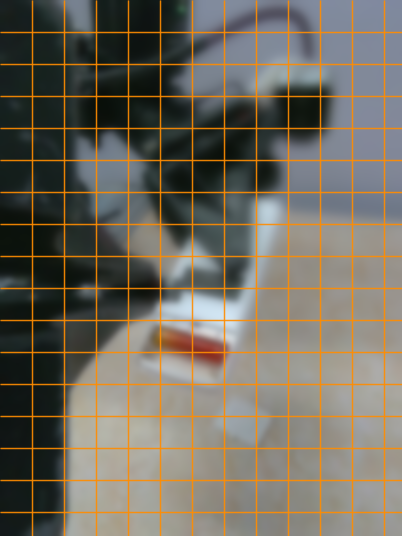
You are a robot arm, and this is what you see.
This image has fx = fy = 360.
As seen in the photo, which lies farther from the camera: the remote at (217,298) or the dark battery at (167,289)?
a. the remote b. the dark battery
a

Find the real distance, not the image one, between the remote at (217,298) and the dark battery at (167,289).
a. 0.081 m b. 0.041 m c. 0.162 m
a

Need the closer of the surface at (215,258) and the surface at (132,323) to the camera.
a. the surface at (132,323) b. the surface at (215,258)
b

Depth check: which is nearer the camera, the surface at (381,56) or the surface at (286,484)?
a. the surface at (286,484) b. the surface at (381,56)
a

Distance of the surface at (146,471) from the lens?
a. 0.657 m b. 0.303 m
b

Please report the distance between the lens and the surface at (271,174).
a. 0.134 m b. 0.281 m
b

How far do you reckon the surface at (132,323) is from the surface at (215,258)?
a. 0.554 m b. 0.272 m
b

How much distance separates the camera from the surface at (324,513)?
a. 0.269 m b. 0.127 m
a

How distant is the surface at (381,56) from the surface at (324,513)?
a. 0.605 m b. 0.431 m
a

